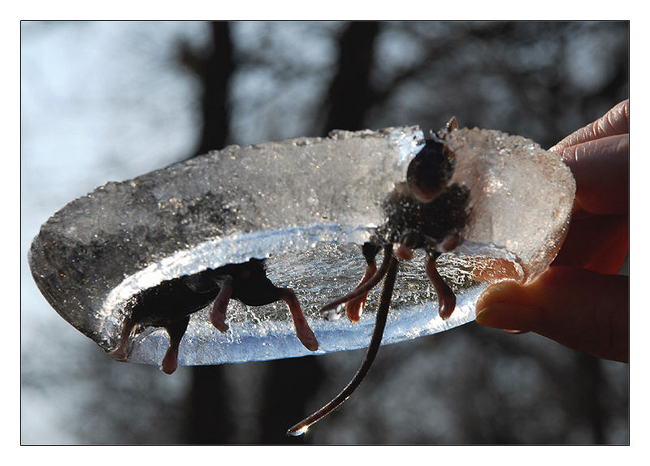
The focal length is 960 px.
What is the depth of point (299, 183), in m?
0.262
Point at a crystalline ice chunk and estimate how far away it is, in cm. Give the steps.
Location: (293, 236)
Edge pixels: (33, 273), (569, 204)
Apparent size = sqrt((569 - 33)^2 + (273 - 204)^2) = 540 px
Actual size: about 15.5 cm
Depth = focal length * actual size / apparent size = 960 * 15.5 / 540 = 27.6 cm
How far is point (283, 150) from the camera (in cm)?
26.7
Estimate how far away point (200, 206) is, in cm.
26.7
